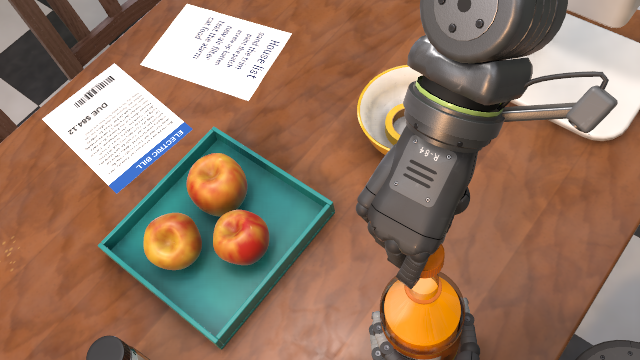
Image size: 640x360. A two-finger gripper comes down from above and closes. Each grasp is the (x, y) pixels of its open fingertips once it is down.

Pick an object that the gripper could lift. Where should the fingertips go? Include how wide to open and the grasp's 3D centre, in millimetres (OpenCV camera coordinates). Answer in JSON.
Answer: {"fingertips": [[210, 259], [274, 222]], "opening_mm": 88, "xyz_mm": [-93, 73, 739]}

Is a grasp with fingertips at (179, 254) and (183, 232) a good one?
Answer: No

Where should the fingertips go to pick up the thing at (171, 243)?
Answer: [[143, 267], [203, 220]]

